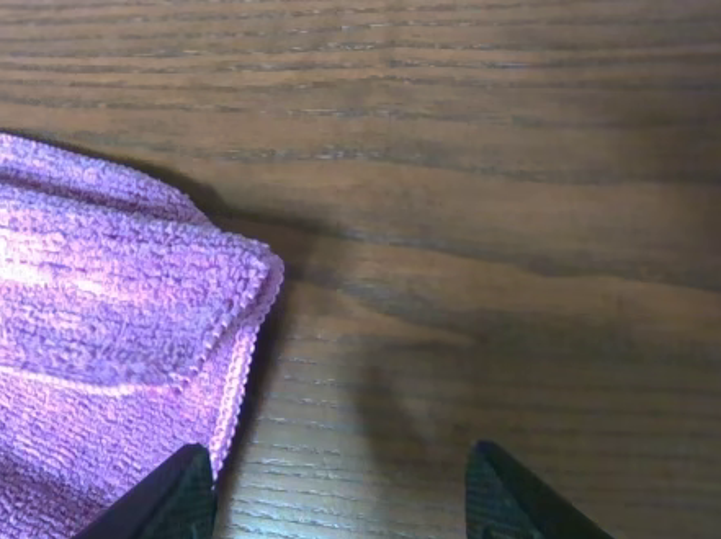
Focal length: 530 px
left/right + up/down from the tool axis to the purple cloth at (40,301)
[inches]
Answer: To line the gripper up with the purple cloth at (40,301), it should move 3.3 in to the left and 0.3 in up.
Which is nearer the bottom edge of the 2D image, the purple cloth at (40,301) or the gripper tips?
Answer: The gripper tips are nearer the bottom of the 2D image than the purple cloth at (40,301).
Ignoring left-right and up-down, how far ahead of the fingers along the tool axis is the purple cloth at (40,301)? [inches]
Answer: For the fingertips to be even with the purple cloth at (40,301), the arm must advance 2.4 in.
